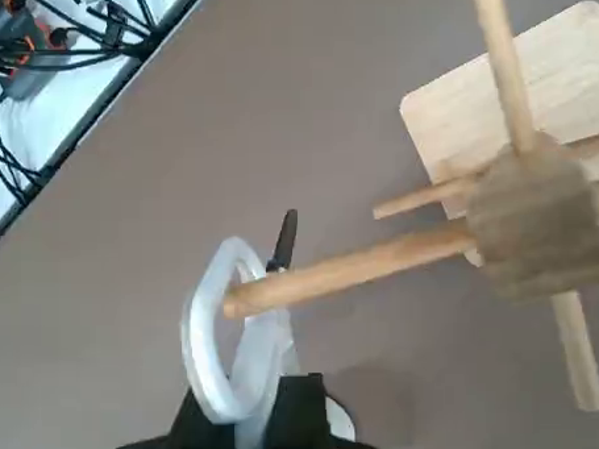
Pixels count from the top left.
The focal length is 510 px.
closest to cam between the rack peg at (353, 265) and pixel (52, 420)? the rack peg at (353, 265)
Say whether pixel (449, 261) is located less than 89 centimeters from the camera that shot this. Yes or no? yes
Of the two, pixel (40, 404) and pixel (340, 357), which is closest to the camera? pixel (340, 357)
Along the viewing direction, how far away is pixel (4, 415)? 77.7 centimeters
